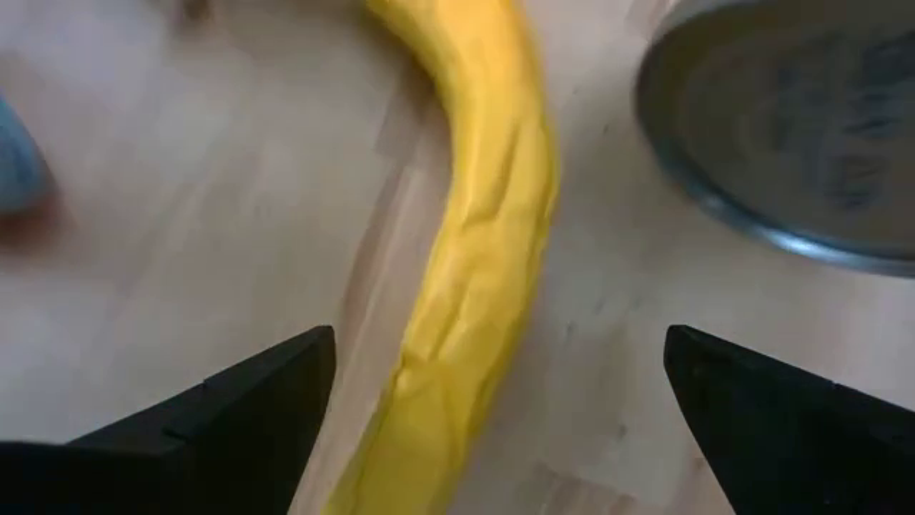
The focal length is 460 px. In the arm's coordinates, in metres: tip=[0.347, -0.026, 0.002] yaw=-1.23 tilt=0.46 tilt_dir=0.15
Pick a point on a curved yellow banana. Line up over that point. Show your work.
Curved yellow banana: pixel (479, 245)
Spot straight below the gripper: (504, 342)
Error right in the picture ~ -0.008 m
Error up in the picture ~ 0.021 m
Picture right, in the arm's axes = (cos(yaw), sin(yaw)) = (cos(-1.23), sin(-1.23)) = (0.334, -0.942)
Picture up, in the arm's axes = (-sin(yaw), cos(yaw)) = (0.942, 0.334)
Move = error right * picture right + error up * picture up = -0.008 * (0.334, -0.942) + 0.021 * (0.942, 0.334) = (0.017, 0.015) m
New position = tip + move = (0.347, -0.026) + (0.017, 0.015) = (0.364, -0.011) m
Length of the move = sqrt(0.017**2 + 0.015**2) = 0.023 m
Lined up before moving (within 0.02 m)? 0.023 >= 0.02, so no
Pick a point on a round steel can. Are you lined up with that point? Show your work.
Round steel can: pixel (794, 122)
Spot straight below the gripper: (504, 342)
Error right in the picture ~ 0.054 m
Error up in the picture ~ 0.045 m
Picture right, in the arm's axes = (cos(yaw), sin(yaw)) = (cos(-1.23), sin(-1.23)) = (0.334, -0.942)
Picture up, in the arm's axes = (-sin(yaw), cos(yaw)) = (0.942, 0.334)
Move = error right * picture right + error up * picture up = 0.054 * (0.334, -0.942) + 0.045 * (0.942, 0.334) = (0.060, -0.036) m
New position = tip + move = (0.347, -0.026) + (0.060, -0.036) = (0.407, -0.062) m
Length of the move = sqrt(0.060**2 + (-0.036)**2) = 0.070 m
Lined up (within 0.02 m)? 0.070 >= 0.02, so no
